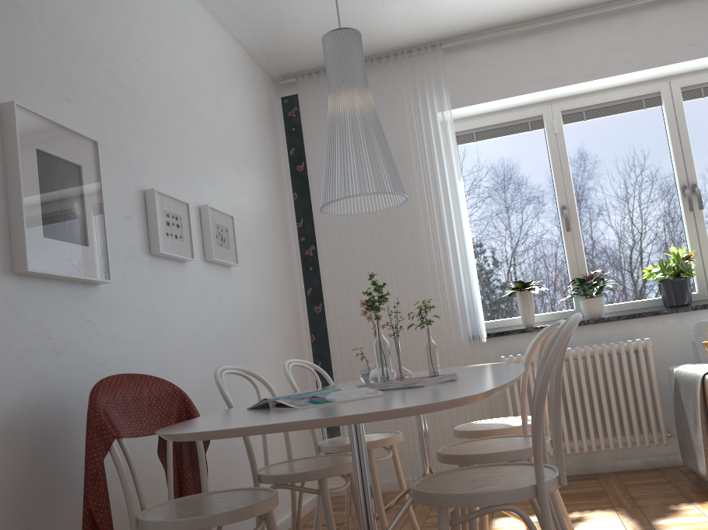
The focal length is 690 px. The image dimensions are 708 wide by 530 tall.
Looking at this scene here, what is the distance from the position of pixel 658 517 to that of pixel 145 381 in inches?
91.9

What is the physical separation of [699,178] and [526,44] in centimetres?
142

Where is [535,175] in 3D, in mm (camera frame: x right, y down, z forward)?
(1240, -612, 4720)

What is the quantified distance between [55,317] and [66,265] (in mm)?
169

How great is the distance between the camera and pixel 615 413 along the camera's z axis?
400cm

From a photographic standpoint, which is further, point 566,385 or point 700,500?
point 566,385

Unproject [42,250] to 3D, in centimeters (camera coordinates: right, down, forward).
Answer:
(-95, -4, 211)

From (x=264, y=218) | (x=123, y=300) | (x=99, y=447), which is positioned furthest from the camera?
(x=264, y=218)

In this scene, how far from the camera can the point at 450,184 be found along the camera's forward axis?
4505 mm

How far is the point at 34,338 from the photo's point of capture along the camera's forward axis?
81.9 inches

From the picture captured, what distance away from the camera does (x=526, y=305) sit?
4.39 m

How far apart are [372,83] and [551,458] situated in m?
2.71

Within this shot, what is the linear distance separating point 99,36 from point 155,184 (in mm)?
618

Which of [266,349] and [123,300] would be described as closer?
[123,300]

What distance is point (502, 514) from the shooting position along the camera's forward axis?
137 inches

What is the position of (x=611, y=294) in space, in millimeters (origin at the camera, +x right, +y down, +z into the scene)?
(1693, 193, 4526)

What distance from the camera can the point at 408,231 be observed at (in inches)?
179

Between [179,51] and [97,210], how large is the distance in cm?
133

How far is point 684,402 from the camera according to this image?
355 cm

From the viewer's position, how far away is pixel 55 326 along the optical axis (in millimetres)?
2184

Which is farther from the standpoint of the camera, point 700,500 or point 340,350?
point 340,350

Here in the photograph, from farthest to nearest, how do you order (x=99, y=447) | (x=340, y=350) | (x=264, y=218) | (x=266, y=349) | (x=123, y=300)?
(x=340, y=350), (x=264, y=218), (x=266, y=349), (x=123, y=300), (x=99, y=447)

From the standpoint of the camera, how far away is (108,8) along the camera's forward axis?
2.84 metres
